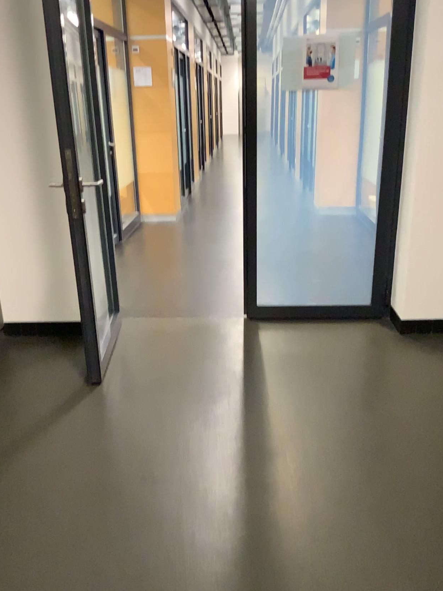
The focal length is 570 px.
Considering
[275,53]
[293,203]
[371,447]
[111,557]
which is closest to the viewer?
[111,557]

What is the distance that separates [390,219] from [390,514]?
2060 mm

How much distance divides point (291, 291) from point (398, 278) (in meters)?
0.71

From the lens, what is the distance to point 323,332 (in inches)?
146

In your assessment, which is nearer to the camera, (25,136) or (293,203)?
(25,136)

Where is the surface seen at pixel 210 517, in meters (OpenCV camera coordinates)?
(-0.04, 0.80, 2.05)

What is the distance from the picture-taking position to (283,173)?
3.54 m

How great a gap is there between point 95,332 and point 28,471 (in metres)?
1.14

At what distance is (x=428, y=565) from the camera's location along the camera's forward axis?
5.97 feet

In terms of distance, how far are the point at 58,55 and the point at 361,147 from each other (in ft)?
6.04

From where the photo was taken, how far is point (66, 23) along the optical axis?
246cm

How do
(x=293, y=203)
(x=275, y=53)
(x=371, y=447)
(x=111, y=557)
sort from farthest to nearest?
(x=293, y=203)
(x=275, y=53)
(x=371, y=447)
(x=111, y=557)

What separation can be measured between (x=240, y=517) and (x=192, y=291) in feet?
8.67

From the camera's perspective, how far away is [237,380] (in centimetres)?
309

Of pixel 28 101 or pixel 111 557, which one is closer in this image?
pixel 111 557

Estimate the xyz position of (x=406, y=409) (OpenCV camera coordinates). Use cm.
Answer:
(89, 55, 274)

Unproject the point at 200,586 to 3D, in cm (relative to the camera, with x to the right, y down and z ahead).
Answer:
(-7, 90, 175)

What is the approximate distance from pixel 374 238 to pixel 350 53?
44.1 inches

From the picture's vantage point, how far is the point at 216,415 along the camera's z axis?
274 cm

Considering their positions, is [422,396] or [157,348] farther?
[157,348]

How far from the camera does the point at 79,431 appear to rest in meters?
2.62

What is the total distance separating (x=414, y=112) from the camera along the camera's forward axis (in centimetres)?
332

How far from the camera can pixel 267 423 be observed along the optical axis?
2.66 metres
